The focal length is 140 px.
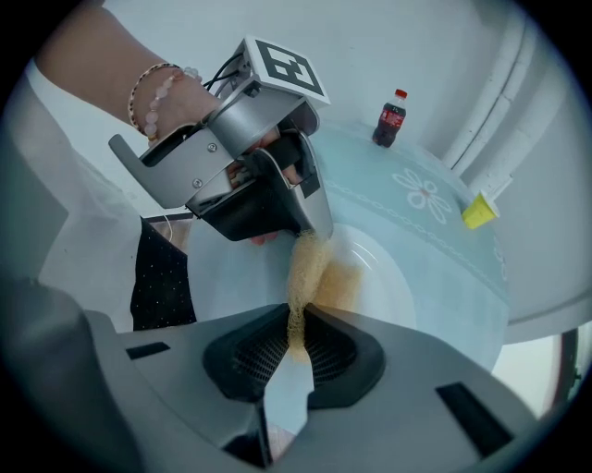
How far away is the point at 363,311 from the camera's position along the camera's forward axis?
0.123 meters

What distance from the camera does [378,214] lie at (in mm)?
191

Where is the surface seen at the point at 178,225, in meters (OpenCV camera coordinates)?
(-0.993, -0.087, 0.962)

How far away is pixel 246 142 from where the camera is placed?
77mm

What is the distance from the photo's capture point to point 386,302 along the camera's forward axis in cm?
12.4

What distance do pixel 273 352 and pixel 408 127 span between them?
97.7 cm

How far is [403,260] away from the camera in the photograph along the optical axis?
0.514ft

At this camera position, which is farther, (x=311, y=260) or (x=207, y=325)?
(x=311, y=260)

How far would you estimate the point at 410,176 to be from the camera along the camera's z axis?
0.253 meters

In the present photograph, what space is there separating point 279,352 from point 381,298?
0.373ft

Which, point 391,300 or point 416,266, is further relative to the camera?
point 416,266

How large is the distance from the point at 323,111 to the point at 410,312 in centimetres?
71.0

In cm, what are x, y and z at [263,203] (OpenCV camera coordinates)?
(-3.0, -2.9, 12.1)

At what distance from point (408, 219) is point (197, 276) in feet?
1.007

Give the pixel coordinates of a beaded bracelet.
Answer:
(153, 79)

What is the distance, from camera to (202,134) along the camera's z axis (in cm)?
7.1

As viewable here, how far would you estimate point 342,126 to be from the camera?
366 millimetres

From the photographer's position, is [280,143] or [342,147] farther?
[342,147]
